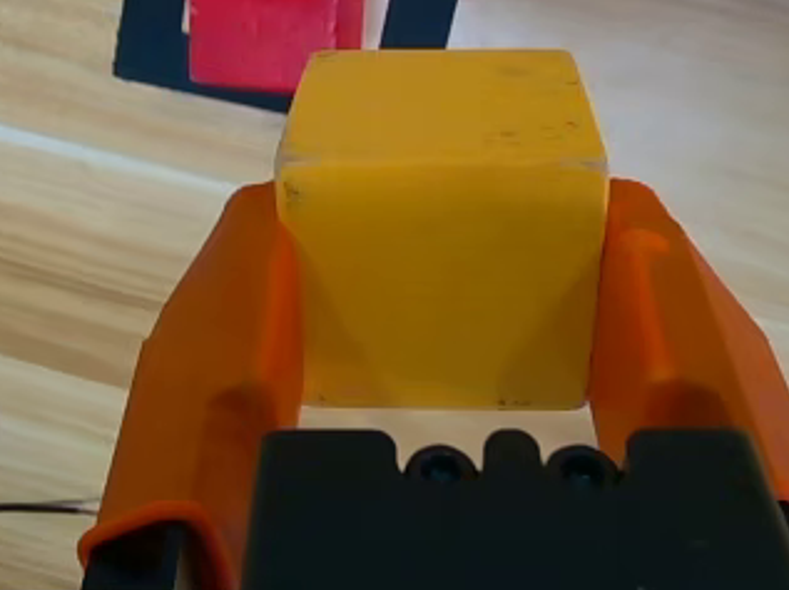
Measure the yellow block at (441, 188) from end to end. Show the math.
Real span ≈ 5.2 cm
Edge pixels: (441, 53), (441, 407)
Span in the image = 407 − 53 = 354 px
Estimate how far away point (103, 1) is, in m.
0.305
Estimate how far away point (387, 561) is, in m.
0.071
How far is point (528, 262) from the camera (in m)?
0.128
